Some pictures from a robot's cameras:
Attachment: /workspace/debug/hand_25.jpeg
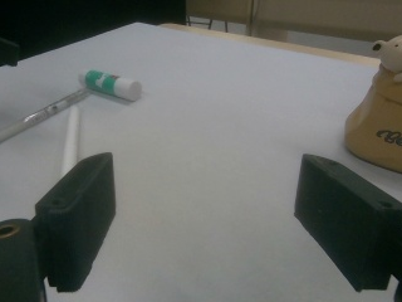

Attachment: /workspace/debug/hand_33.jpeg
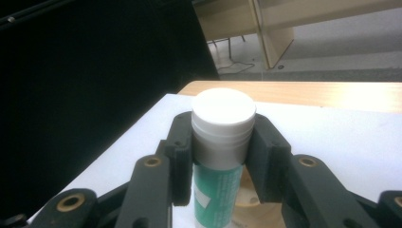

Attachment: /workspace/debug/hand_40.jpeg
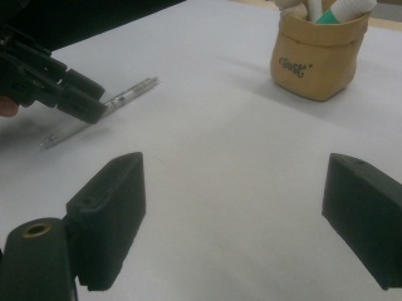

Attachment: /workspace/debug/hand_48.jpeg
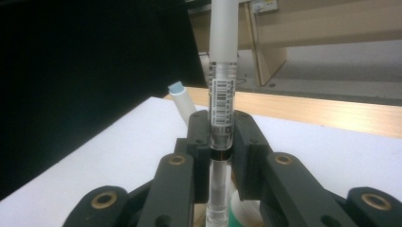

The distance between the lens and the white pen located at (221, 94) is 3.2 in.
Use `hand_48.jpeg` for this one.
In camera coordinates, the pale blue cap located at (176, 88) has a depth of 6.0 in.
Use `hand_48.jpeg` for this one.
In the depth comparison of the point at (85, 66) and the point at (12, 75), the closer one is the point at (12, 75).
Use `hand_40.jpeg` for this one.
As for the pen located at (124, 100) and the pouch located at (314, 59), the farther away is the pen.
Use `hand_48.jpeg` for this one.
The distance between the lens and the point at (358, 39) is 50.3 in.
